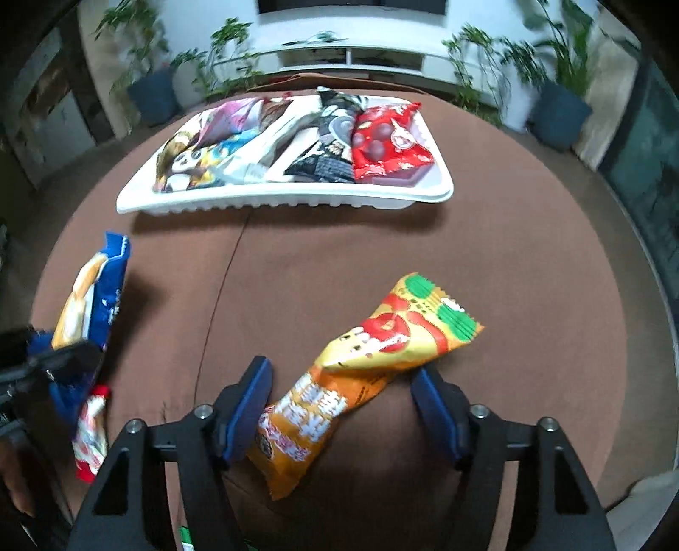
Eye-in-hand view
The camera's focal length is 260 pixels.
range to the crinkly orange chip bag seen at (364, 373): 0.105 m
